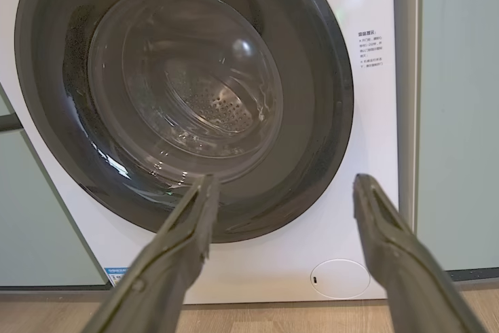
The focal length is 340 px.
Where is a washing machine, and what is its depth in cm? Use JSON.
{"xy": [179, 9], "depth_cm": 46.3}
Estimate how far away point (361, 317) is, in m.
0.652
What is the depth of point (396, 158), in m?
0.522
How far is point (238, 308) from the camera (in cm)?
71.4
